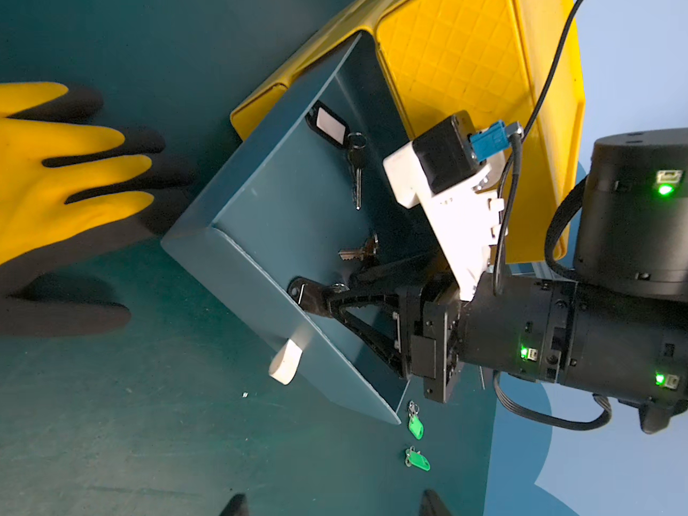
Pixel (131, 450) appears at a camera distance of 22.6 cm.
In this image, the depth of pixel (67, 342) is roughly 20.7 cm.
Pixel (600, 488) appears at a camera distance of 67.6 cm.
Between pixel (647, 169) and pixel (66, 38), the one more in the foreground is pixel (647, 169).
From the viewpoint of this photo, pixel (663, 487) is 63.5 cm away.
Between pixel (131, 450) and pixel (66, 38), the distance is 24.7 cm.
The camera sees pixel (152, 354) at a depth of 24.3 cm.
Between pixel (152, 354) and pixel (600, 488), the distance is 84.6 cm.
